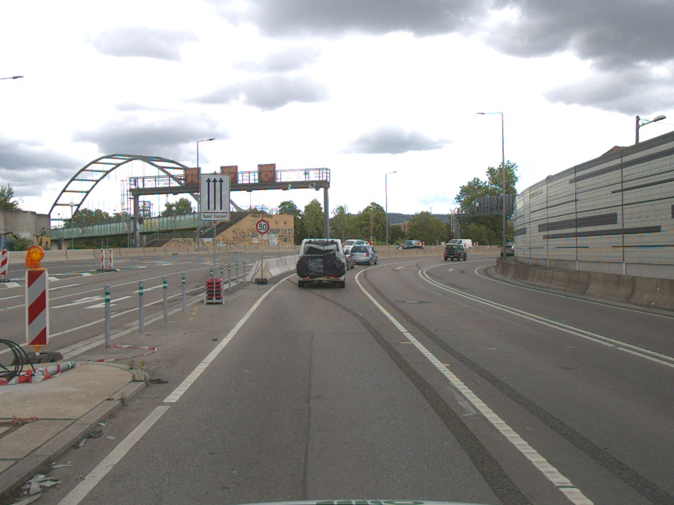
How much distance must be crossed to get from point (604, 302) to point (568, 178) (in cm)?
1069

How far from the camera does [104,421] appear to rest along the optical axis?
19.5 feet

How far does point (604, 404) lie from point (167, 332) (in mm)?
8453

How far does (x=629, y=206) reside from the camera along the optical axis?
80.8 ft

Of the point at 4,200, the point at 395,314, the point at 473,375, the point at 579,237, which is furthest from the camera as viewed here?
the point at 4,200

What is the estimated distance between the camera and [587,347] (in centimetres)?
1144

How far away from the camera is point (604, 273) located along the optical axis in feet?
89.1

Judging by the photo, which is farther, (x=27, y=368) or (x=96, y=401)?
(x=27, y=368)

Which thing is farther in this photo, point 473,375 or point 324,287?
point 324,287

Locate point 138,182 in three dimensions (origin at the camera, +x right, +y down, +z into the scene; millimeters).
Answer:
(-17733, -6011, 60704)

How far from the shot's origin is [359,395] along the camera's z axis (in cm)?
741

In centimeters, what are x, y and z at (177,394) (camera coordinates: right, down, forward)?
(-171, 146, 729)

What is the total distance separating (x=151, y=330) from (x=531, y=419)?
8.70m

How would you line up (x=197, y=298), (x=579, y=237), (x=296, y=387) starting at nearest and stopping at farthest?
(x=296, y=387)
(x=197, y=298)
(x=579, y=237)

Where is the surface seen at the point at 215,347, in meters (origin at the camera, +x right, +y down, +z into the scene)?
(-1.95, 1.46, 10.93)

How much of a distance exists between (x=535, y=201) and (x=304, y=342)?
1170 inches

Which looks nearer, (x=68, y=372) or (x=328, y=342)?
(x=68, y=372)

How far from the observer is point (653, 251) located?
22910 millimetres

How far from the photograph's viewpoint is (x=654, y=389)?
311 inches

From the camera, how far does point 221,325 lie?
14135 millimetres

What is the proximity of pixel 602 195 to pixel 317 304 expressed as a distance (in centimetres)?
1394

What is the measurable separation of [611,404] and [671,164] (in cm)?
1701

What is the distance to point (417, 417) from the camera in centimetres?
650
